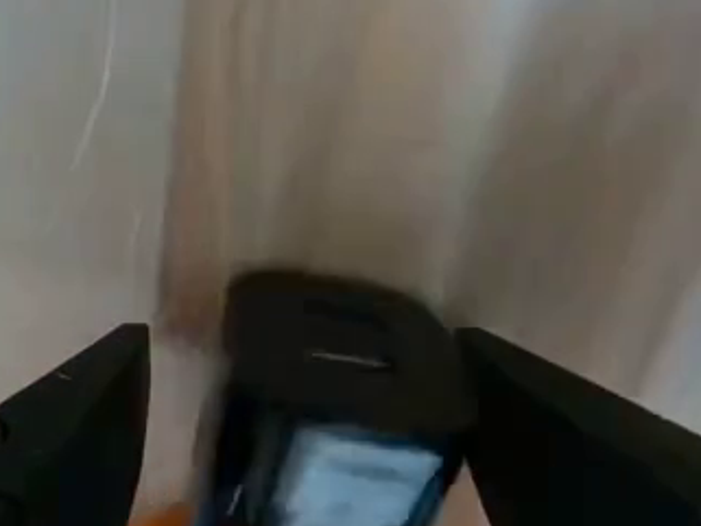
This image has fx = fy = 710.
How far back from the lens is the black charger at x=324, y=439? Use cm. about 8.7 centimetres
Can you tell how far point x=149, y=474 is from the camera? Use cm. about 12.8 centimetres
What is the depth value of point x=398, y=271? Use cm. about 11.2 centimetres
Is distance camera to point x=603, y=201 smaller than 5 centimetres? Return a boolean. false
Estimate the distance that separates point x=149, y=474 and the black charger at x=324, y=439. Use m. about 0.056 metres
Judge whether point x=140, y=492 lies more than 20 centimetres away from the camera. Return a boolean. false
